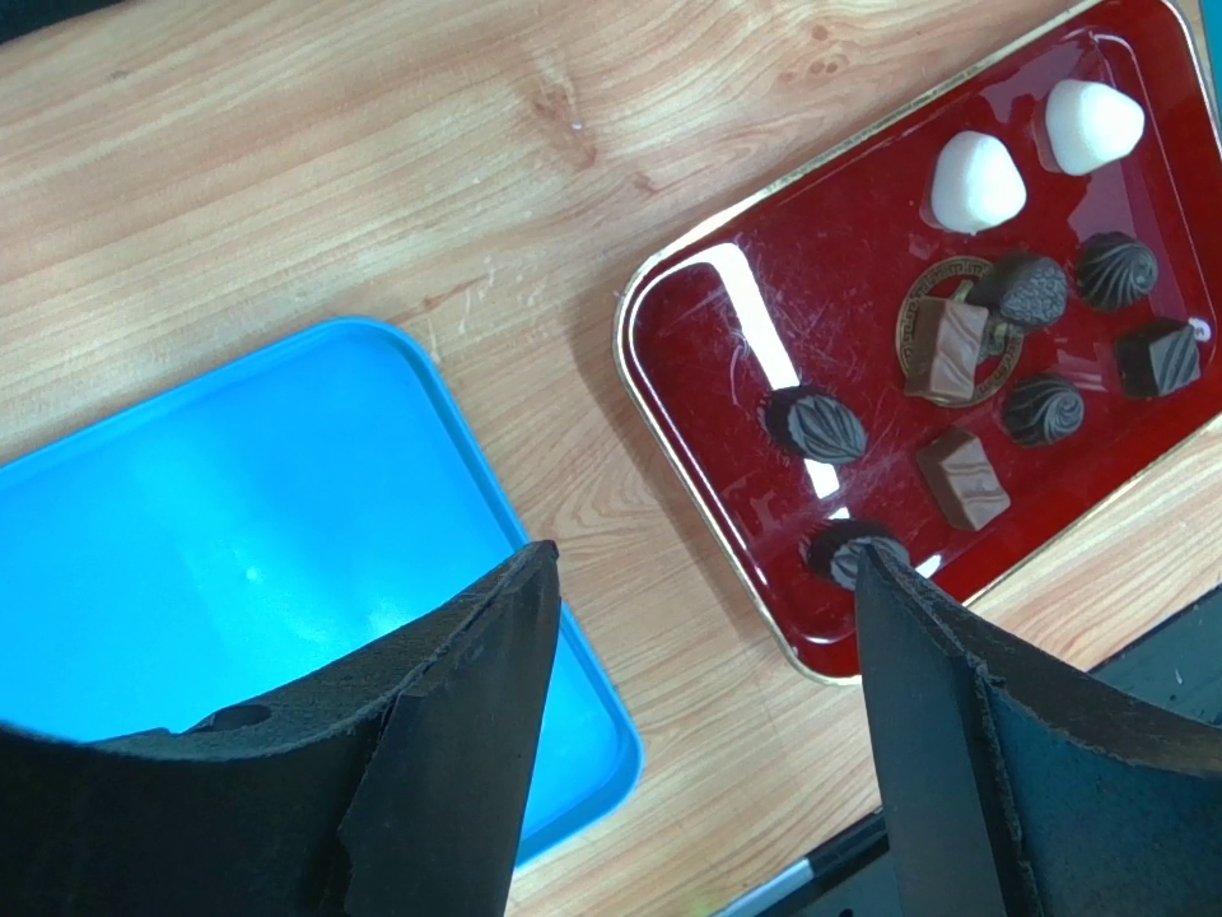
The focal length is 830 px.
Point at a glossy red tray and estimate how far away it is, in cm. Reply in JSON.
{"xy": [764, 303], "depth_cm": 27.9}
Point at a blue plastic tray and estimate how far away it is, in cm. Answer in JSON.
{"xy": [204, 545], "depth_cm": 23.8}
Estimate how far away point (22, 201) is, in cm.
21.2
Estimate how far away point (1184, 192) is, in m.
0.32
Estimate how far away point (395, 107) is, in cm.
23.5
